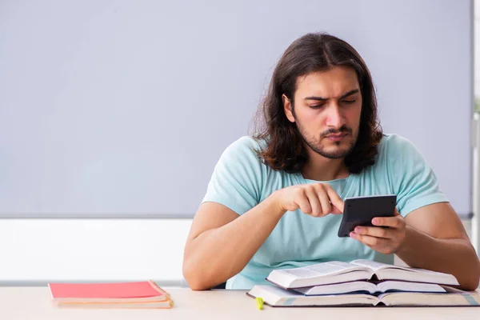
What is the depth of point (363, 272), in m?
2.09
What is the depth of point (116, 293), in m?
2.08
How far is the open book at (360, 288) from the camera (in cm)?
207.7
